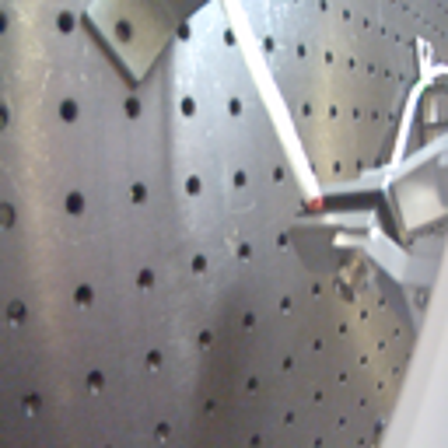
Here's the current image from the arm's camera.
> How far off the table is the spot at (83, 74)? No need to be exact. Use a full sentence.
The spot at (83, 74) is 0 centimetres above the table.
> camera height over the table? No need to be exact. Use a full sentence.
The lens's height over the table is 13 centimetres.
